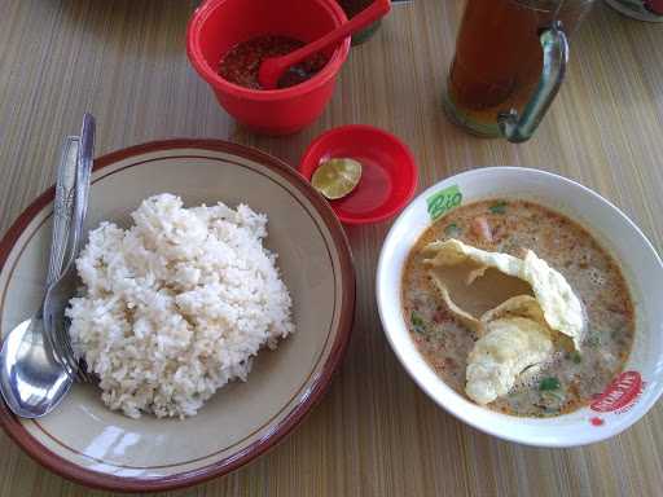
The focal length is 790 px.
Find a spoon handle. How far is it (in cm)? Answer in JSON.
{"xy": [62, 207], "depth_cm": 47.2}
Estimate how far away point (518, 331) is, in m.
0.447
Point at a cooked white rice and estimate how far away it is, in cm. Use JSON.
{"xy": [176, 306], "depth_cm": 46.5}
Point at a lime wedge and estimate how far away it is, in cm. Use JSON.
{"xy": [337, 177], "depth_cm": 54.0}
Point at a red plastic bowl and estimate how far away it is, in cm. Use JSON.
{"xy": [376, 174], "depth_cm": 56.4}
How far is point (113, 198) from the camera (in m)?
0.496
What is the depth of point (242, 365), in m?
0.472
